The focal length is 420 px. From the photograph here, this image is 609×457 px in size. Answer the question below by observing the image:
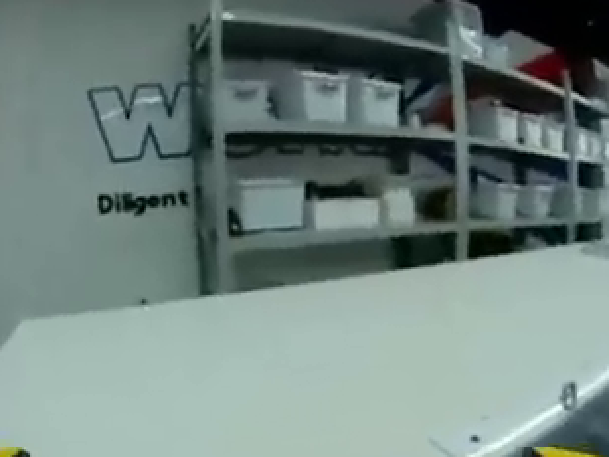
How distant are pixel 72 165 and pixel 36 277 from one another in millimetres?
668

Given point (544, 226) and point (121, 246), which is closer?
point (121, 246)

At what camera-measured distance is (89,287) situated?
2.15m

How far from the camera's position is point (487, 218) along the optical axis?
2.88 m

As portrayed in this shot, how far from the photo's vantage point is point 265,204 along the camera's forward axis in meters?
2.23

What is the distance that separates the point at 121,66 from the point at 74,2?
1.782 ft

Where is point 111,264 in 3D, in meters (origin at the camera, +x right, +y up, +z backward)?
(-1.098, -0.188, -2.217)

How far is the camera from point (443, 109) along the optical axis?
3177 millimetres

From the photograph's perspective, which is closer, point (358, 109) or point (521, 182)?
point (358, 109)

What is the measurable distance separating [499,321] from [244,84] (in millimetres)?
1788

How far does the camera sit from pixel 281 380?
44.2cm

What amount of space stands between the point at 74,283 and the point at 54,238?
28.5 cm

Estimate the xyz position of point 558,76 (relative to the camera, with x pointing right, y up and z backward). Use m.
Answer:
(2.929, 1.807, -3.966)

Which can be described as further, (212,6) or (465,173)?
(465,173)

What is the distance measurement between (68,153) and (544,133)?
11.304 ft

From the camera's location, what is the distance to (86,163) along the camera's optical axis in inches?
83.59

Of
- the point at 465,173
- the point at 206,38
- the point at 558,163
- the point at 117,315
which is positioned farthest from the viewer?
the point at 558,163

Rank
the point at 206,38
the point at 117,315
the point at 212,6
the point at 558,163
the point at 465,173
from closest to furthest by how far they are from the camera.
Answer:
the point at 117,315 < the point at 212,6 < the point at 206,38 < the point at 465,173 < the point at 558,163

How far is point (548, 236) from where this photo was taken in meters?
3.74

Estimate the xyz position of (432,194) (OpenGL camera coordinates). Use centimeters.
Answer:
(97.6, 26.9, -311.5)

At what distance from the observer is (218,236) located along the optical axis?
189.4cm

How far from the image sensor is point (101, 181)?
7.124ft

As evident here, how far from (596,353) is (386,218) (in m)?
2.18
